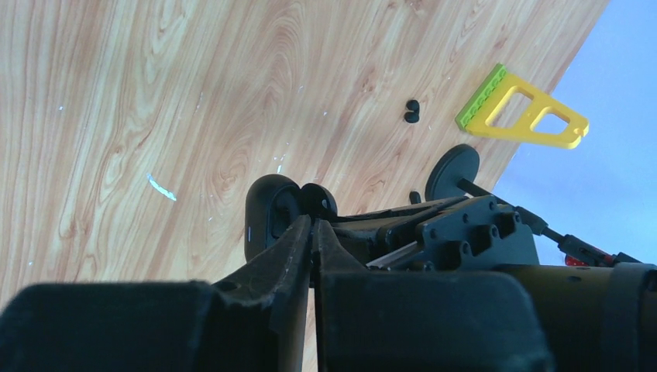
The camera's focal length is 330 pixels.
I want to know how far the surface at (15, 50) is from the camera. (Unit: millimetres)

181mm

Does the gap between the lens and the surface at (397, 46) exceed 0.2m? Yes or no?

yes

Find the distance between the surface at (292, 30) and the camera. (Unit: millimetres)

266mm

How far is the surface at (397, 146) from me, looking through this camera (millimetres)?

414mm

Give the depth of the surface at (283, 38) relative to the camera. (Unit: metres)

0.264m

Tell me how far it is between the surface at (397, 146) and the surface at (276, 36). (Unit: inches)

8.3in

